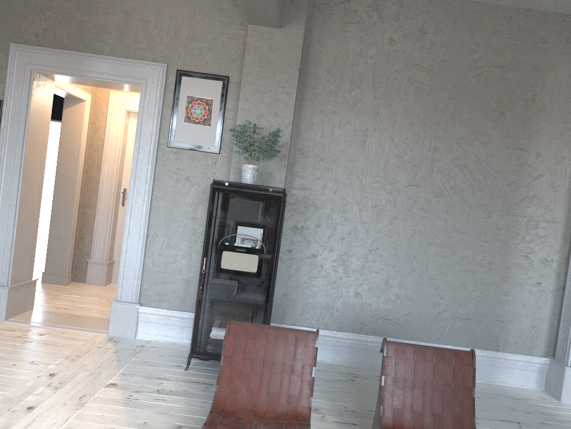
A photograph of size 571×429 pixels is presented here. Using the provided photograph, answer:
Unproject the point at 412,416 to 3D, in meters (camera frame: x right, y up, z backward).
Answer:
(0.55, -1.04, -2.55)

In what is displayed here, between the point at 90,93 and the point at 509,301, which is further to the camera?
the point at 90,93

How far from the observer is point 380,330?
4.39 m

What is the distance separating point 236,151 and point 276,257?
99cm

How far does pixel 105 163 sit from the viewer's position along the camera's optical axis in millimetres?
6095

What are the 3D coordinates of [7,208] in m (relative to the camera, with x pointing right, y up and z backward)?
(-2.60, 0.05, -4.30)

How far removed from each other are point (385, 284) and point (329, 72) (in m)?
1.92

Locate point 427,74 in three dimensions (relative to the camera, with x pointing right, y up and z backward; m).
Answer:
(1.06, 1.23, -4.32)

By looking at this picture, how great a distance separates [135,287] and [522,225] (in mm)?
3454

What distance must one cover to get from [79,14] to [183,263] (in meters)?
2.32

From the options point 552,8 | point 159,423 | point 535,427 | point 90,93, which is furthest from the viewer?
point 90,93

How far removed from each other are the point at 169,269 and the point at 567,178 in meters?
3.60

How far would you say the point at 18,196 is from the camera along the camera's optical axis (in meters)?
4.32

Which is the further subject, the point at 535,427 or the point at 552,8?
the point at 552,8

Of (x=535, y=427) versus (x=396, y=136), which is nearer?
(x=535, y=427)

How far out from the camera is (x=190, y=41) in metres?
4.28

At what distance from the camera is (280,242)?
4015 millimetres

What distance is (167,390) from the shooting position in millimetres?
3358

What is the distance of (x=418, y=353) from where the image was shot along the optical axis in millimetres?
2661

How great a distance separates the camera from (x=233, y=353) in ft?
8.55

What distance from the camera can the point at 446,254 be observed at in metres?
4.37

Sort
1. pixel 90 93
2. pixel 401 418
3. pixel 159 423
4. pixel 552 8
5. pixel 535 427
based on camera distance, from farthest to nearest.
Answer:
pixel 90 93, pixel 552 8, pixel 535 427, pixel 159 423, pixel 401 418

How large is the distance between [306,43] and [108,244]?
360cm
